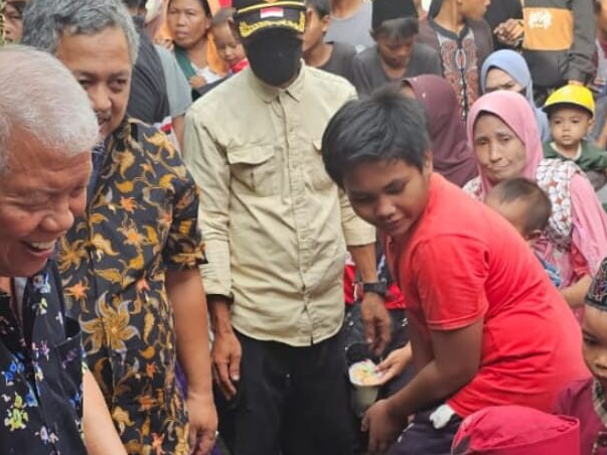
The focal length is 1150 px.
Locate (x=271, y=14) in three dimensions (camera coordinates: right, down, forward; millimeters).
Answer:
(-101, -674, 3647)

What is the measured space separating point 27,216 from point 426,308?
130 cm

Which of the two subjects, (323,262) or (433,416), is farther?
(323,262)

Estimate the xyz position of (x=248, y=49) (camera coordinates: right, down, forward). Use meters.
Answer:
(-0.18, -0.57, 3.67)

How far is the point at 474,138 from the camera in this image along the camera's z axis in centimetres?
440

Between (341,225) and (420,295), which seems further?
(341,225)

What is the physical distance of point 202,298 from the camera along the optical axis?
291 centimetres

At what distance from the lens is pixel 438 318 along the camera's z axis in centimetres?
273

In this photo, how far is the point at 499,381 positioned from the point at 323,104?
1.26m

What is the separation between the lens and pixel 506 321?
2.82 metres

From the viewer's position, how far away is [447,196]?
288cm

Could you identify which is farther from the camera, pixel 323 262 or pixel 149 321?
pixel 323 262

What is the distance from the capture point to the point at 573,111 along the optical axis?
5.16m

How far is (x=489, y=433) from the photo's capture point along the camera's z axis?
2419 mm

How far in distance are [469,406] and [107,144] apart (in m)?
1.08

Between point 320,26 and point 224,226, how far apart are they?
5.64 feet

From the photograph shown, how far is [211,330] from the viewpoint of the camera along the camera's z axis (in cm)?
371

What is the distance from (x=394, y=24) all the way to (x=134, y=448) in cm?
303

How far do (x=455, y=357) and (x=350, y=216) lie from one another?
1083 mm

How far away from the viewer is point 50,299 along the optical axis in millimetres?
1958

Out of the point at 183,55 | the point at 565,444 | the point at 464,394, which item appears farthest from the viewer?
the point at 183,55

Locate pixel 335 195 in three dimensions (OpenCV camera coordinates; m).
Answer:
(0.10, -0.10, 3.71)

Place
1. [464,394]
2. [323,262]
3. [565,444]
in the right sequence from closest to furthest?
[565,444] < [464,394] < [323,262]
